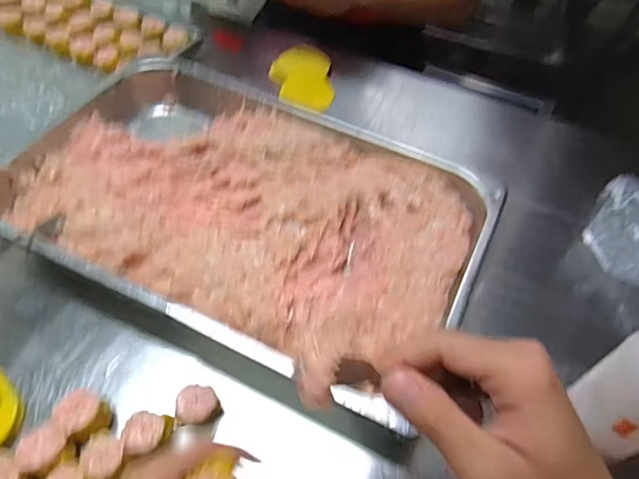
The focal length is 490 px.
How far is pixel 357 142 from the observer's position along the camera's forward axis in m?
0.619

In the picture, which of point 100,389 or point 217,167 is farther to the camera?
point 217,167

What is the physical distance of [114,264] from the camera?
50.2 cm

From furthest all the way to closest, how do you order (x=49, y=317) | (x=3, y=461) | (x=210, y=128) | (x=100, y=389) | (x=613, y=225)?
(x=210, y=128), (x=613, y=225), (x=49, y=317), (x=100, y=389), (x=3, y=461)

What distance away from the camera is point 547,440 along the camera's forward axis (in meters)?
0.214

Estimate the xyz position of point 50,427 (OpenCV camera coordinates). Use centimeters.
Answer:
(-22.8, 16.0, 42.5)

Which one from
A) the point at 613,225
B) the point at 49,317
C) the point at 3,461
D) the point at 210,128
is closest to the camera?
the point at 3,461

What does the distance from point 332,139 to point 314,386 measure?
0.452 meters

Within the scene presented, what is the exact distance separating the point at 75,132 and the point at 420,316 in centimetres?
47.7

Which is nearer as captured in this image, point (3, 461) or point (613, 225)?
point (3, 461)

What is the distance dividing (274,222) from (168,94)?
30.8 centimetres

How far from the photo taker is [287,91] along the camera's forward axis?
74.3 centimetres

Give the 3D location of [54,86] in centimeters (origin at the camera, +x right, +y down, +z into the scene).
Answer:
(-39.1, -22.6, 73.9)

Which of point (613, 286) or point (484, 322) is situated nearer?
point (484, 322)

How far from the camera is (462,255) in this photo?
51.6cm

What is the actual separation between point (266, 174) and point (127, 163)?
168 millimetres

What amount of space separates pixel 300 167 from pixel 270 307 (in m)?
0.204

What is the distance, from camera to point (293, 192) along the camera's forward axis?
572 mm

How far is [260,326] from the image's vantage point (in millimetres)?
463

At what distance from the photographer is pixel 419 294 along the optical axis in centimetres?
49.0

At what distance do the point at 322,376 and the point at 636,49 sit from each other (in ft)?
3.912

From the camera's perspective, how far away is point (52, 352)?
19.69 inches

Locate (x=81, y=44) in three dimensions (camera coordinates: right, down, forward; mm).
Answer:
(-363, -299, 761)
